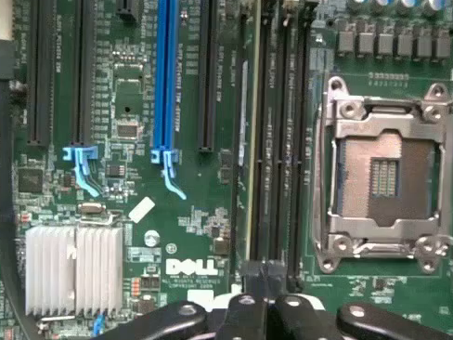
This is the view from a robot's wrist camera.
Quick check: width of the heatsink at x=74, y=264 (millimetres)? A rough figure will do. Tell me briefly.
Maybe 45 millimeters.
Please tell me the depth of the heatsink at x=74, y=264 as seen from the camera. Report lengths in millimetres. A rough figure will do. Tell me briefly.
Maybe 177 millimeters.
